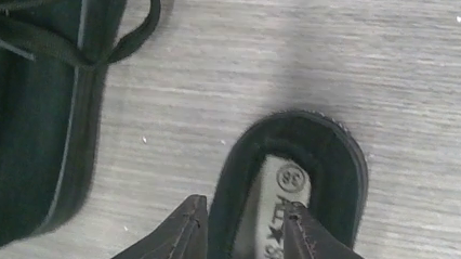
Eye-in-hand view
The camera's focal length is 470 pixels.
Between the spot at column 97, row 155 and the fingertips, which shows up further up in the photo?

The spot at column 97, row 155

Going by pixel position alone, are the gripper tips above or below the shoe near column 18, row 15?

Below

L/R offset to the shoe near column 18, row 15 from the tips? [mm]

Left by 101mm

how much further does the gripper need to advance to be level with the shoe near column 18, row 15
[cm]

Approx. 9.7cm

